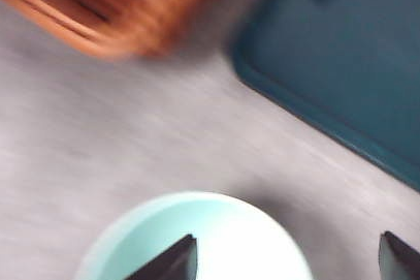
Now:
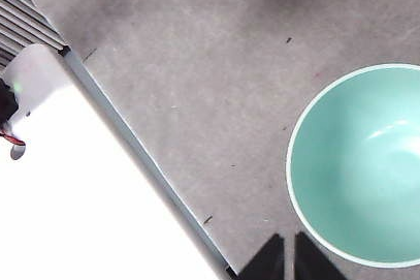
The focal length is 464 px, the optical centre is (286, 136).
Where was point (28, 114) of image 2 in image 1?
out of view
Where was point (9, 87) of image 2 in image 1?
out of view
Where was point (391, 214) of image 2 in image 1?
out of view
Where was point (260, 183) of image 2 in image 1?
out of view
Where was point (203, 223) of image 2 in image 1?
out of view
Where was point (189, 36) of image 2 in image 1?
out of view
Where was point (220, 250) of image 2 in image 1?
out of view
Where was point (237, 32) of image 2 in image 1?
[16, 151]
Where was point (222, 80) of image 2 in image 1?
[1, 214]
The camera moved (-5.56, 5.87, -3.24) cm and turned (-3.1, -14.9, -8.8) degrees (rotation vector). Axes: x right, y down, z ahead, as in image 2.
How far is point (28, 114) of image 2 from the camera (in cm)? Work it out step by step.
In image 1: out of view, so can't triangulate
Estimated depth ≈ 46.6 cm
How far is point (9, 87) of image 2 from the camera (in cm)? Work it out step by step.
In image 1: out of view, so can't triangulate
Estimated depth ≈ 49.0 cm
